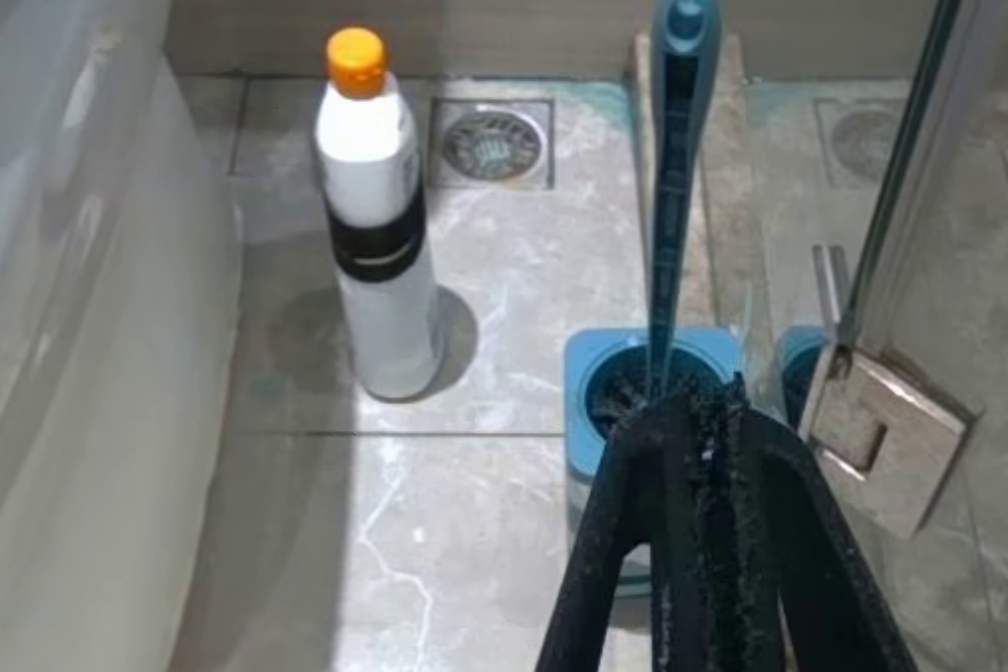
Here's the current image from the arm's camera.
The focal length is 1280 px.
If I poke the metal hinge on its left side, will it slide toward the centre of the photo?
=> No
From the camera's view, which side of the cleaner should you push, left or right, to slide it away from the metal hinge?
=> Right
